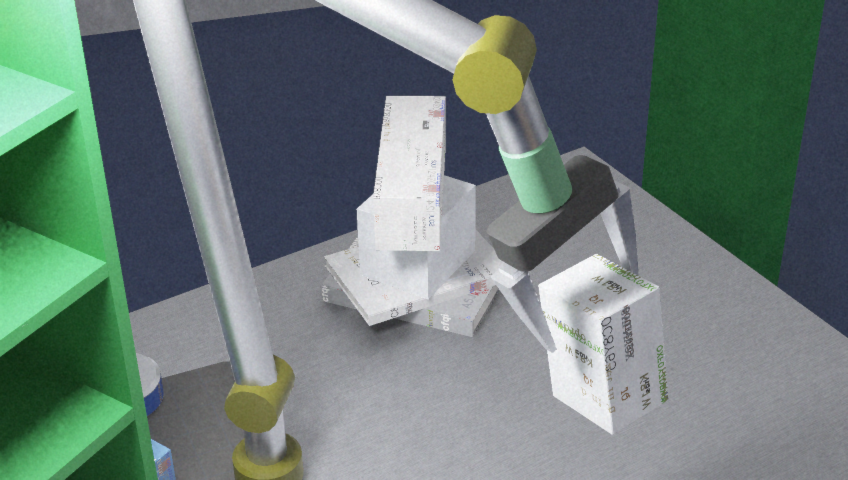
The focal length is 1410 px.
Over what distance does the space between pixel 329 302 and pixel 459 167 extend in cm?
154.2

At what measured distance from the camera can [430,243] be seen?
1.489m

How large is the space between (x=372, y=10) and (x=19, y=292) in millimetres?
362

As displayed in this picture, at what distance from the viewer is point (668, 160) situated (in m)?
2.672

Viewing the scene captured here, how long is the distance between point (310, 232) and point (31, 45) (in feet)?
6.252

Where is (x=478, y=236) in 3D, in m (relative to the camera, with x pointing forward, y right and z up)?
(1.676, 0.065, 0.004)

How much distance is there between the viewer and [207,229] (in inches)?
47.85

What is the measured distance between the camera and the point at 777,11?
7.527 feet

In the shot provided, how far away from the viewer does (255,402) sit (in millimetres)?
1312

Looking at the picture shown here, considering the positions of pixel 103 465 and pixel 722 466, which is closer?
pixel 103 465

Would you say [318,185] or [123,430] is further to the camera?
[318,185]

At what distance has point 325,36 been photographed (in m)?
3.667

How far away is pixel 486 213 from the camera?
70.10 inches

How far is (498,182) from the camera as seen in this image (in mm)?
1838

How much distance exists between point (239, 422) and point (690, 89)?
1.447m

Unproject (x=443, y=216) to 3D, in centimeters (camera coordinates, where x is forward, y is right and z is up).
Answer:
(154.8, 2.1, 2.6)

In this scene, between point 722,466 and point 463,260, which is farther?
point 463,260
